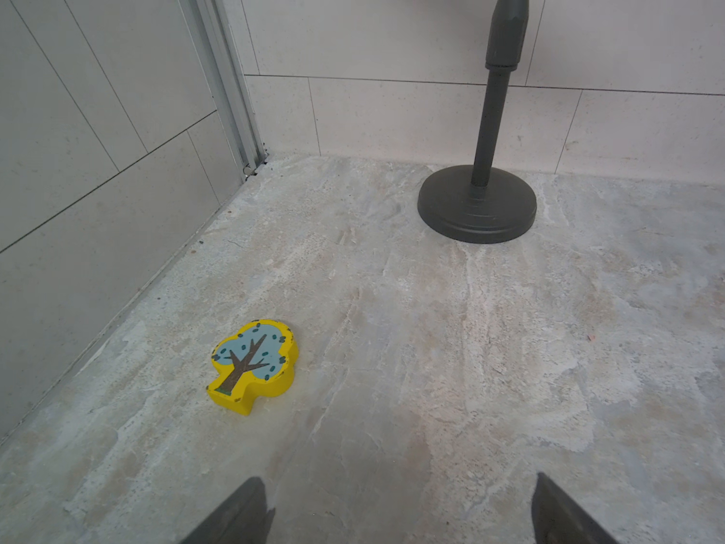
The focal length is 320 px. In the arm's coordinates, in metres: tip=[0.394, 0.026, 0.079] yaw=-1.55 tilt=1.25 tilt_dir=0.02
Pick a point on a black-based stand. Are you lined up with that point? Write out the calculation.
Black-based stand: at (478, 203)
Going straight down, the gripper lands at: (400, 540)
Gap right in the image ≈ 0.073 m
Gap up in the image ≈ 0.240 m
Image right, in the arm's axes = (cos(yaw), sin(yaw)) = (cos(-1.55), sin(-1.55)) = (0.021, -1.000)
Image up, in the arm's axes = (-sin(yaw), cos(yaw)) = (1.000, 0.021)
Move = gap right × image right + gap up × image up = 0.073 × (0.021, -1.000) + 0.240 × (1.000, 0.021) = (0.242, -0.068) m
Goal = tip + move = (0.394, 0.026) + (0.242, -0.068) = (0.636, -0.042) m
Distance to move = √(0.242² + (-0.068)²) = 0.251 m
Lined up (within 0.02 m)? 0.251 ≥ 0.02, so no
